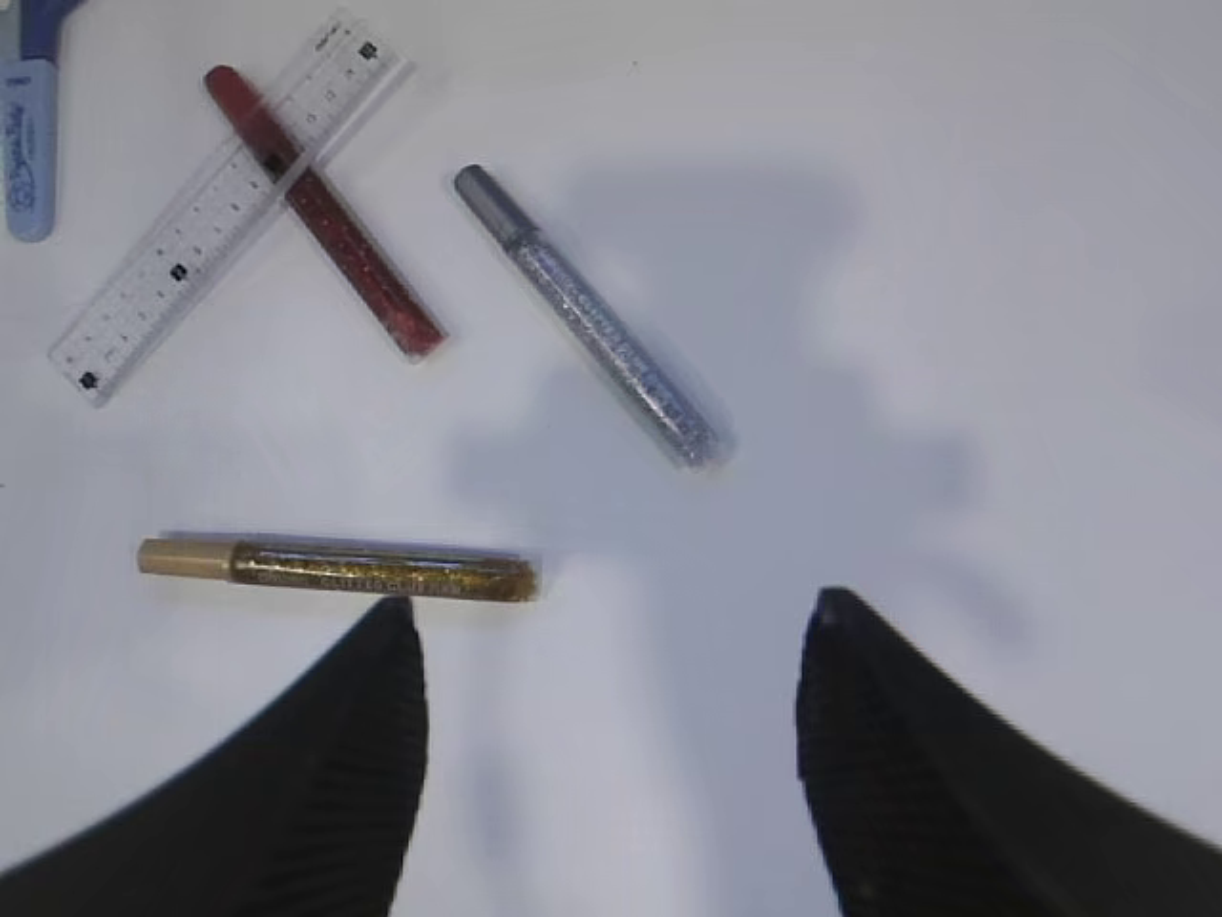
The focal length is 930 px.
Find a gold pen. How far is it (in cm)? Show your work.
Position in the image: (337, 568)
Opposite edges: (138, 550), (536, 579)
Apparent size = sqrt((536 - 138)^2 + (579 - 550)^2) = 399 px
Actual size ≈ 13.0 cm
Distance from the camera = focal length * actual size / apparent size = 930 * 13.0 / 399 = 30.3 cm
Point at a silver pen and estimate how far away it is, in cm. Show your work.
Position in the image: (594, 318)
Opposite edges: (461, 170), (711, 463)
Apparent size = sqrt((711 - 461)^2 + (463 - 170)^2) = 385 px
Actual size ≈ 13.0 cm
Distance from the camera = focal length * actual size / apparent size = 930 * 13.0 / 385 = 31.4 cm
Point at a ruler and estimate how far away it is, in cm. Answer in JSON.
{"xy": [230, 201], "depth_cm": 32.7}
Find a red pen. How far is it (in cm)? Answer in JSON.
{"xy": [325, 213], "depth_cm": 32.0}
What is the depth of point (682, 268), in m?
0.32
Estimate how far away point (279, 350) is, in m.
0.33
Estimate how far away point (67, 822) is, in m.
0.31
